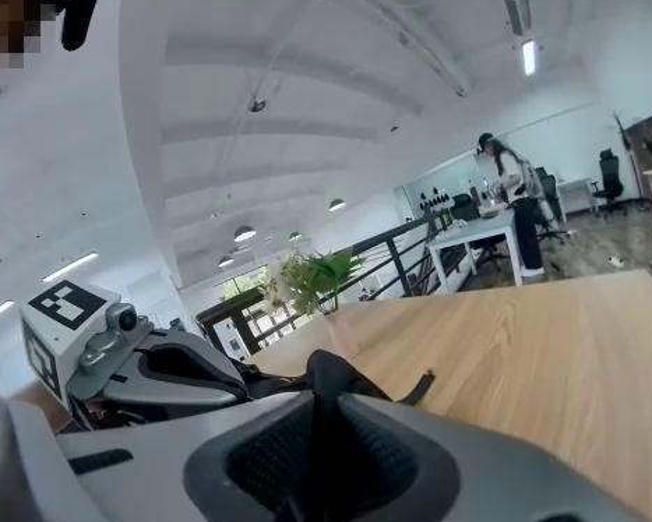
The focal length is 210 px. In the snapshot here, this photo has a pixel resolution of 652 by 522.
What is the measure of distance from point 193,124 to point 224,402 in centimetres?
379.9

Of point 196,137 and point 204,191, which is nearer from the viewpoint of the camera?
point 196,137

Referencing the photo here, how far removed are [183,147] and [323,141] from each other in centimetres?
300.9

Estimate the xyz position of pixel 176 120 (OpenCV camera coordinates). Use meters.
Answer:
(-2.043, -2.026, 2.365)

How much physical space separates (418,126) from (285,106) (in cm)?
341.6

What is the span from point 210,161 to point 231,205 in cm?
153.5

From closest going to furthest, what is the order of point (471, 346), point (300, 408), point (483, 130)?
point (300, 408), point (471, 346), point (483, 130)

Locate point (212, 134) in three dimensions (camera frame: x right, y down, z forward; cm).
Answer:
(-182.0, -211.8, 303.8)

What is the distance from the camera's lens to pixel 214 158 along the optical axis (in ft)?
11.776

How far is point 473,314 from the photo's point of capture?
446 mm

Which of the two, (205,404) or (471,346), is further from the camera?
(471,346)

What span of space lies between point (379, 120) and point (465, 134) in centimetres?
201.5

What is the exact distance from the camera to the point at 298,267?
47.5cm

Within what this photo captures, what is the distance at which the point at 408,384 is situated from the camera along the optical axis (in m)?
0.323

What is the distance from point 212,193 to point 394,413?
5125 mm

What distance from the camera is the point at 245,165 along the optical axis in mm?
4296

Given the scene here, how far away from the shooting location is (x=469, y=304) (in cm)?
50.0

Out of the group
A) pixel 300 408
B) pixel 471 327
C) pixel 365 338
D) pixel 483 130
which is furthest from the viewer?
pixel 483 130

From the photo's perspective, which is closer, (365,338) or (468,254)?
(365,338)

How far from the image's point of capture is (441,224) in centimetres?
273.5

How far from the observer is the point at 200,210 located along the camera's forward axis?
4452 mm

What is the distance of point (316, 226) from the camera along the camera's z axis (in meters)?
6.369

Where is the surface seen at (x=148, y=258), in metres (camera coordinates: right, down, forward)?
(-3.884, -0.167, 3.869)
